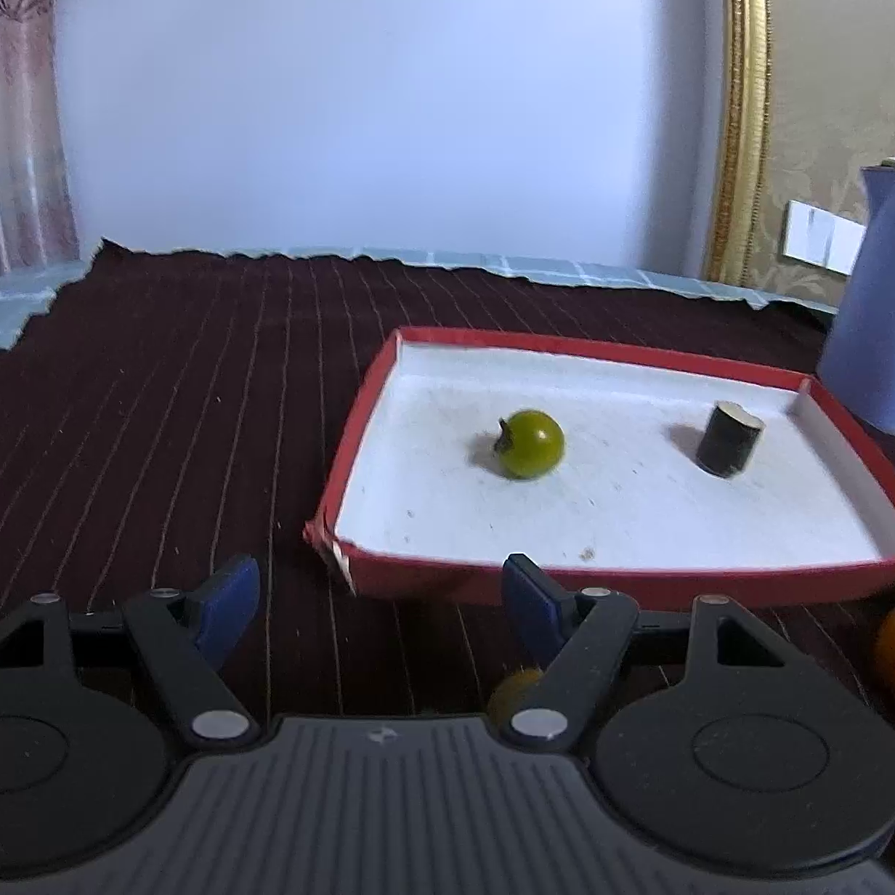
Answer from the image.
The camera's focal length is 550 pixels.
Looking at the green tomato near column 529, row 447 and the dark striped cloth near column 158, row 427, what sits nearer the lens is the green tomato.
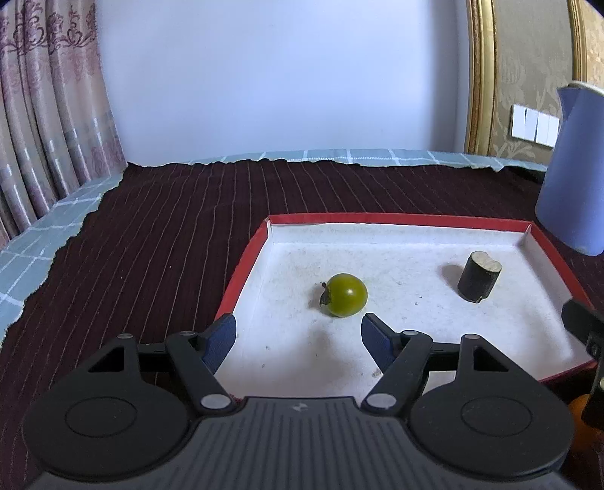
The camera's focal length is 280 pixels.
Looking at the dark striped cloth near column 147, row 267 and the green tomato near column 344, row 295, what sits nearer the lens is the green tomato.
